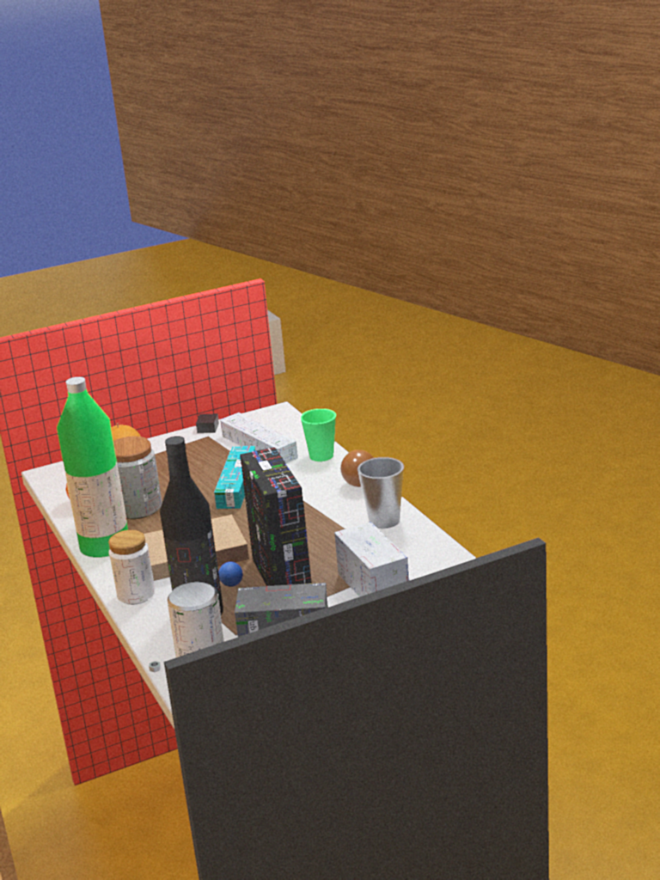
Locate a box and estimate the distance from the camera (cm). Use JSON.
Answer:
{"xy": [231, 480], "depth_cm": 237.7}

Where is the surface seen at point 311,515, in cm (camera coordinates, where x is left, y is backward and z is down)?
(3.3, -230.9, 13.3)

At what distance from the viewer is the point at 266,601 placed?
1.929 metres

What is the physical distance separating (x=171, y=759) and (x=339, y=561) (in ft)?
3.829

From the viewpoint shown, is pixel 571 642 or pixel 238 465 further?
pixel 571 642

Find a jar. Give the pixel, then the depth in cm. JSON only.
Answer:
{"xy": [131, 567], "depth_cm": 205.4}

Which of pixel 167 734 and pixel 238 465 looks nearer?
pixel 238 465

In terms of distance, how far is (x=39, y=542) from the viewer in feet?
8.970

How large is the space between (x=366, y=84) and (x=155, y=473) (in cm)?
353.4

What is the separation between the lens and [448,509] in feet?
13.238

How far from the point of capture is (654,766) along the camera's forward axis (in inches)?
114.11

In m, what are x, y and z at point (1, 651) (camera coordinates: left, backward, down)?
(0.887, -3.519, 0.572)

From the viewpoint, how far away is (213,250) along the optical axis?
6690 millimetres

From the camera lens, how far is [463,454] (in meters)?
4.368

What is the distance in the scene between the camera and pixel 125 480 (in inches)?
90.86

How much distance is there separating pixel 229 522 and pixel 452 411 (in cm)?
252.8

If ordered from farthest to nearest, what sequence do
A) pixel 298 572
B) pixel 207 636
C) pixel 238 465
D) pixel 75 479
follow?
1. pixel 238 465
2. pixel 75 479
3. pixel 298 572
4. pixel 207 636

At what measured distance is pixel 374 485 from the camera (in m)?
2.201

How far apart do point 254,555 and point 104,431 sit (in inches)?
12.67
